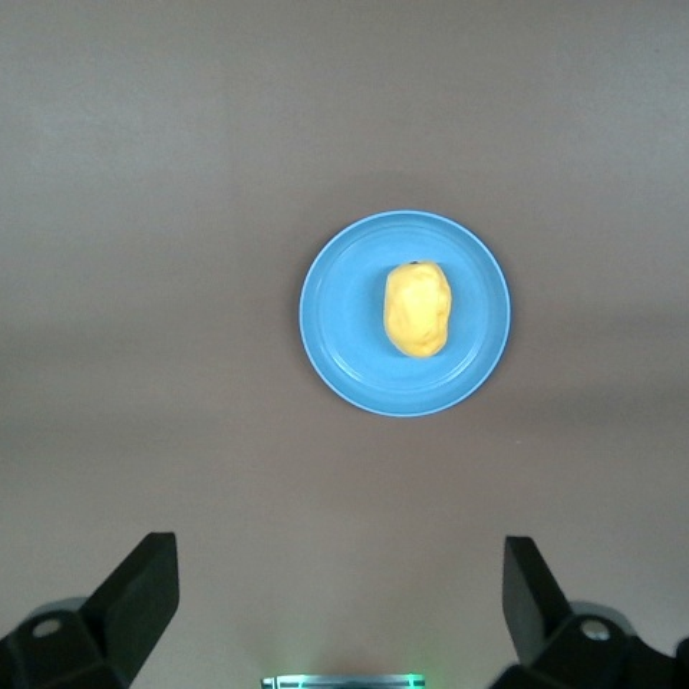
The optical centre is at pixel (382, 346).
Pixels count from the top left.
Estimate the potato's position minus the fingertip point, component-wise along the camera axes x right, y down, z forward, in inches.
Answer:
(1.6, -3.6, 12.7)
